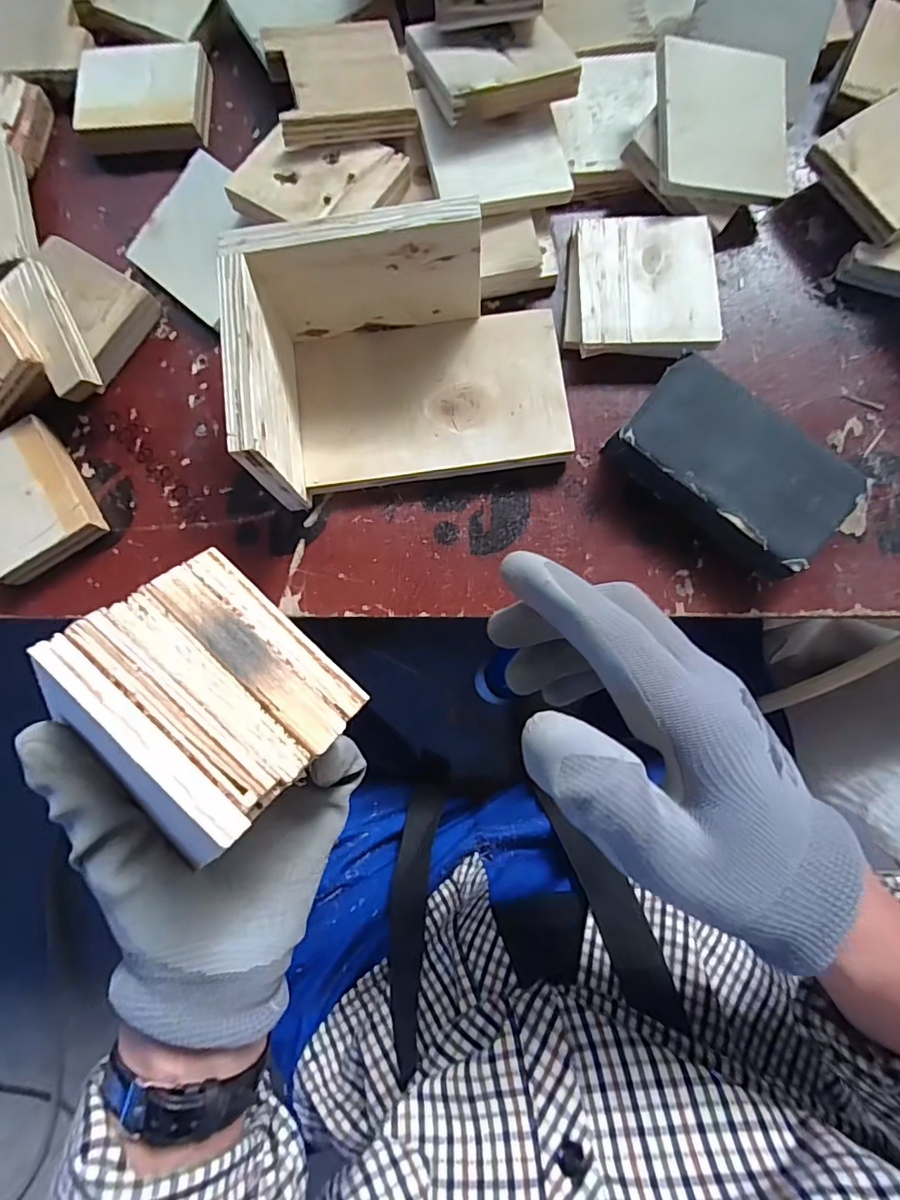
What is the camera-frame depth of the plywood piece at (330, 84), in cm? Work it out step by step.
Edge pixels: (280, 115), (414, 101)
Real span across the line of sight: about 8.9 cm
Span in the image = sqrt((414 - 280)^2 + (115 - 101)^2) = 135 px
Focal length: about 530 px
Depth = focal length * real span / span in the image = 530 * 8.9 / 135 = 34.9 cm
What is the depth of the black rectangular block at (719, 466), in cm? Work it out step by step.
Edge pixels: (646, 397), (827, 541)
Real span across the line of sight: about 14.5 cm
Span in the image = sqrt((827 - 646)^2 + (541 - 397)^2) = 231 px
Depth = focal length * real span / span in the image = 530 * 14.5 / 231 = 33.3 cm
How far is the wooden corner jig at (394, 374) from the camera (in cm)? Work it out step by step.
Edge pixels: (221, 378), (554, 323)
Real span across the line of sight: about 20.3 cm
Span in the image = sqrt((554 - 221)^2 + (378 - 323)^2) = 338 px
Depth = focal length * real span / span in the image = 530 * 20.3 / 338 = 31.8 cm
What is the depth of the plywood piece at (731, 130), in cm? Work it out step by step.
Edge pixels: (721, 45), (721, 202)
Real span across the line of sight: about 10.3 cm
Span in the image = 202 - 45 = 157 px
Depth = focal length * real span / span in the image = 530 * 10.3 / 157 = 34.8 cm
